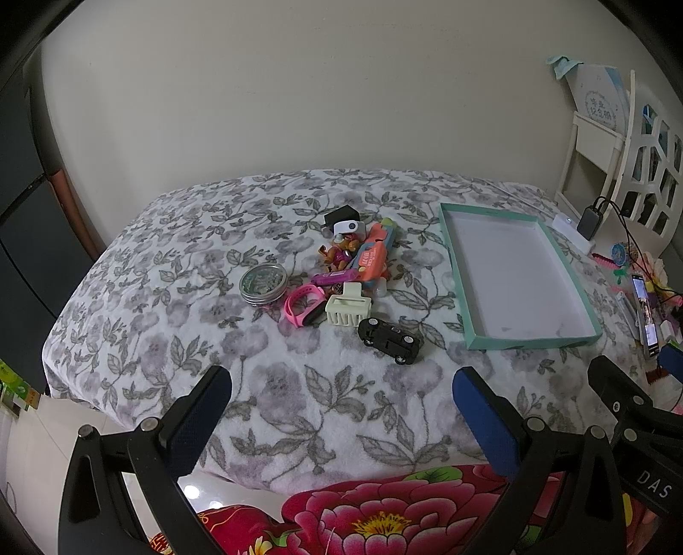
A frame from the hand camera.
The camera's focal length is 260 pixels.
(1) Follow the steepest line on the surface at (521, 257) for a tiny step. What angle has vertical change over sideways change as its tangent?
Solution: 0°
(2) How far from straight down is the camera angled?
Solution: 45°
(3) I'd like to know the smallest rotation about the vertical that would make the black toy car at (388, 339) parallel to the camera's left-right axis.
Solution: 36°
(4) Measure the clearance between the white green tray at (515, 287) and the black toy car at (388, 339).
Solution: 2.4 in
